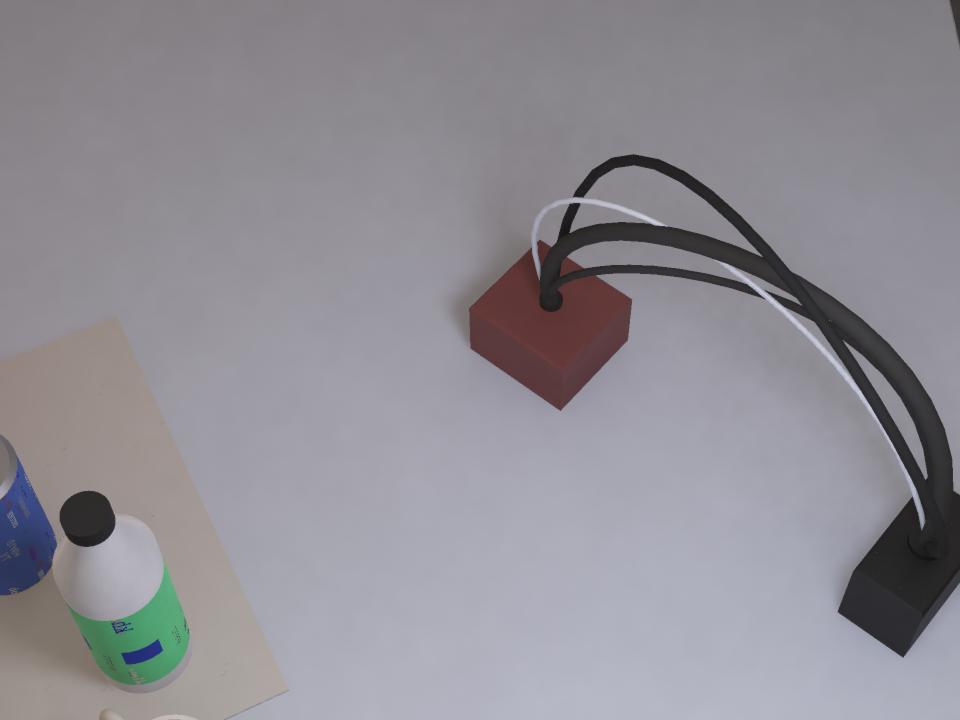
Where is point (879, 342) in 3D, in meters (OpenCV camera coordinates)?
(0.234, -0.010, 0.984)

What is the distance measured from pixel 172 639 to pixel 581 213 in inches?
18.85

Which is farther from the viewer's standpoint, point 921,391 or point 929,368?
point 929,368

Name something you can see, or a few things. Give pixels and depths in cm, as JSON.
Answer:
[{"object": "bottle", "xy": [121, 595], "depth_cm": 100.3}]

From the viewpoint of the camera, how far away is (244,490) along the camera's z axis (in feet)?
3.942

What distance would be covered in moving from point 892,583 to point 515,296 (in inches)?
13.24

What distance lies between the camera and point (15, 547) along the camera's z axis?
1.109 meters

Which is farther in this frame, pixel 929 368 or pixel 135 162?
pixel 135 162

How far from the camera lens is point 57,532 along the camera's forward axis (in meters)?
1.182

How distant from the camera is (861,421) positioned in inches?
48.27

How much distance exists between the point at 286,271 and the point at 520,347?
0.215 m

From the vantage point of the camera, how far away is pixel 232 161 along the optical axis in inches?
53.94

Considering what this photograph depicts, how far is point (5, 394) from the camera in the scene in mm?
1246

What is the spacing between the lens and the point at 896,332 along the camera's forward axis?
4.163ft

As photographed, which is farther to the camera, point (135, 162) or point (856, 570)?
point (135, 162)

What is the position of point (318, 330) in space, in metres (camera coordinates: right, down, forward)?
(-0.123, -0.022, 1.277)

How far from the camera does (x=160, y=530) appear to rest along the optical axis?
1.182 m

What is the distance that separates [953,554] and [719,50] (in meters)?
0.526
